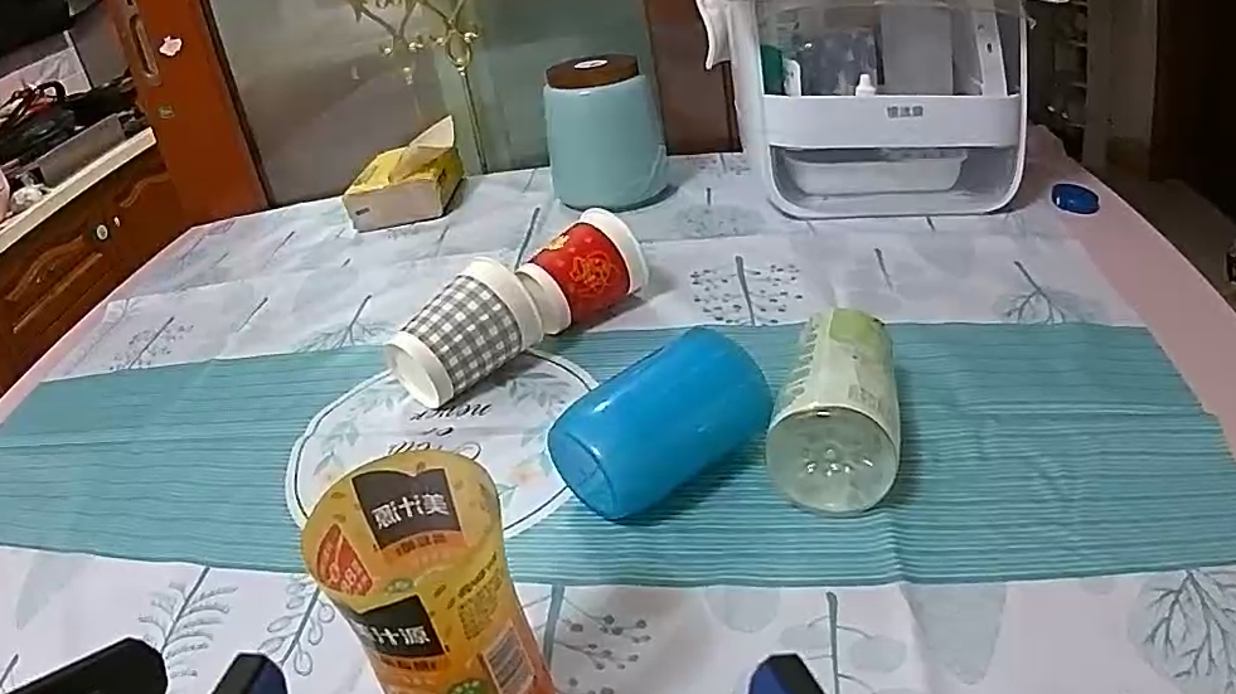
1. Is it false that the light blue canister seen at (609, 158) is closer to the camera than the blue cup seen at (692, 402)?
yes
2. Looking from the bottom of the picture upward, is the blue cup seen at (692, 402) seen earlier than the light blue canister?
yes
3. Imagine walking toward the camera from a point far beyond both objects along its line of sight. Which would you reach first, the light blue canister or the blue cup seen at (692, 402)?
the light blue canister
